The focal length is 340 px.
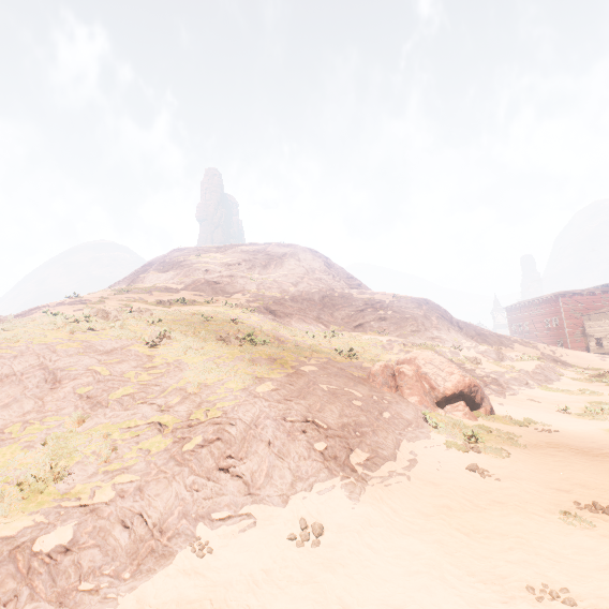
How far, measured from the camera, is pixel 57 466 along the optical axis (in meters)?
6.94

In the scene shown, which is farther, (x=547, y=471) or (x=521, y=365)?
(x=521, y=365)

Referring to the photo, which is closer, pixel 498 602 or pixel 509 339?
pixel 498 602

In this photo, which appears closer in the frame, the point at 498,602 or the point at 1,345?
the point at 498,602

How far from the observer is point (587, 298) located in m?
59.5

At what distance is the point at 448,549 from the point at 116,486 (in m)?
6.59

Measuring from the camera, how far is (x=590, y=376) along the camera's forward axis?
3049 centimetres

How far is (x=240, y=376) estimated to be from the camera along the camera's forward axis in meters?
11.6

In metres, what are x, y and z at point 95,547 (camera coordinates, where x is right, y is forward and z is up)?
(-3.56, 5.90, -4.15)

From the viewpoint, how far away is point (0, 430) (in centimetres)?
817

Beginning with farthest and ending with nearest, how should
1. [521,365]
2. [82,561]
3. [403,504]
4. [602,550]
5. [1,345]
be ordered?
[521,365] > [1,345] > [403,504] > [602,550] > [82,561]

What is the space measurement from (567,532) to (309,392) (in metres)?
7.13

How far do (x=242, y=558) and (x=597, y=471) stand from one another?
9.98 m

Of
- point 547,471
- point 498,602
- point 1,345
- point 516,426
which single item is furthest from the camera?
point 516,426

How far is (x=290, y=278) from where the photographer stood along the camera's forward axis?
4241 centimetres

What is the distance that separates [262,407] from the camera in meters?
10.2

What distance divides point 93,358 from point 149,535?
6.92 m

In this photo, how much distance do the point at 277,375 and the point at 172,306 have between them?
55.5 ft

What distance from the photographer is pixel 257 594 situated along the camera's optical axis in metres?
5.47

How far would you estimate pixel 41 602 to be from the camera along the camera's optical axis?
505 centimetres

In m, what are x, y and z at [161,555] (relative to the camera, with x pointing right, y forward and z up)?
(-2.56, 6.18, -4.49)

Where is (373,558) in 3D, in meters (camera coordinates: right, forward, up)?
(1.24, 6.25, -4.56)

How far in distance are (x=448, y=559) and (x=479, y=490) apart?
3047 mm
